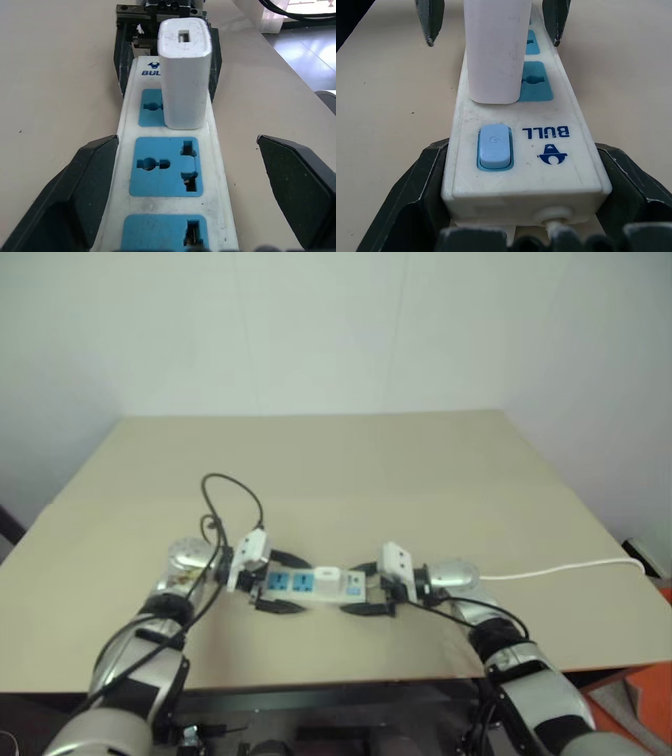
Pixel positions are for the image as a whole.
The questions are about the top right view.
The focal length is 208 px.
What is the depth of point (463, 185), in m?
0.065
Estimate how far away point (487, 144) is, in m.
0.073
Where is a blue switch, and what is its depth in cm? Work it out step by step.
Pixel: (494, 147)
Endpoints: (477, 147), (512, 147)
Size in pixels = 512 - 477 = 35 px
Physical size ≈ 1.2 cm
Distance from the camera = focal length × physical size / size in pixels = 208 × 1.2 / 35 = 7.1 cm
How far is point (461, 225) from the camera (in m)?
0.075
